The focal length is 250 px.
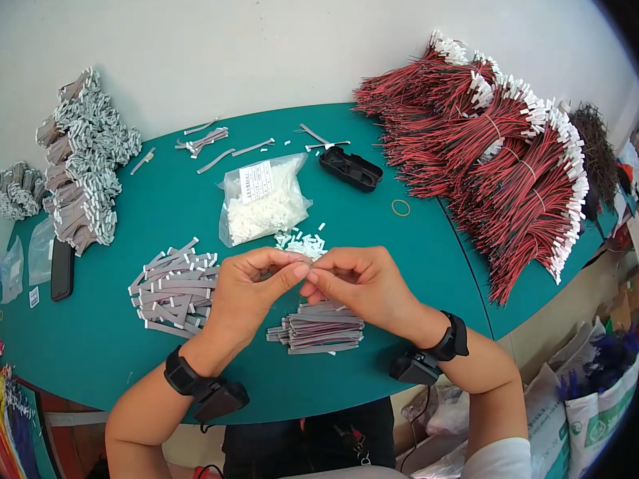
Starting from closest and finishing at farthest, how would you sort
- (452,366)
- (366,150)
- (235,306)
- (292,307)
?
(235,306)
(452,366)
(292,307)
(366,150)

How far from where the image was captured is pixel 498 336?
0.30m

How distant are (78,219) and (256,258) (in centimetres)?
34.8

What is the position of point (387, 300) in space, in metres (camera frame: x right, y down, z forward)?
(0.063, 0.055, 0.217)

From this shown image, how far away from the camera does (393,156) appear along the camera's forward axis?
43.4 cm

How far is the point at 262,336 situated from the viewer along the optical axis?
0.29 meters

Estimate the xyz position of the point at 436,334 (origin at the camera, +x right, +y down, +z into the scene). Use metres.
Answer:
(0.124, 0.099, 0.223)

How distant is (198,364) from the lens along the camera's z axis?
0.19 m

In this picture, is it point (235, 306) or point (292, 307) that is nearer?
point (235, 306)

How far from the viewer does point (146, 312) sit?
0.27 m

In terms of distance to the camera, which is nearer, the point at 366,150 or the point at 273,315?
the point at 273,315

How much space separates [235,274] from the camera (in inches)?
8.76

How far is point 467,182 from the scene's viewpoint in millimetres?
364

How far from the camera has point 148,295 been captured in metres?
0.28

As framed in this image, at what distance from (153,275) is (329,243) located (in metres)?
0.27

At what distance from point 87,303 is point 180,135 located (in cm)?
41.3

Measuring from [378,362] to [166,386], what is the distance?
24.5 cm

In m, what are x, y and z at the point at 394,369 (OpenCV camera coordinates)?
(0.087, 0.143, 0.238)

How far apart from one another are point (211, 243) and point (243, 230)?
6.0 cm

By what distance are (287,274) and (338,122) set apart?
0.40m

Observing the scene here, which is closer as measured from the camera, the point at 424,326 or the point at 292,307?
the point at 424,326

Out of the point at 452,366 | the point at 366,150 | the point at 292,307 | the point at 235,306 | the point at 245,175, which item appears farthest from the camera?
the point at 366,150

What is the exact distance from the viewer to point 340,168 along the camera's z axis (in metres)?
0.41
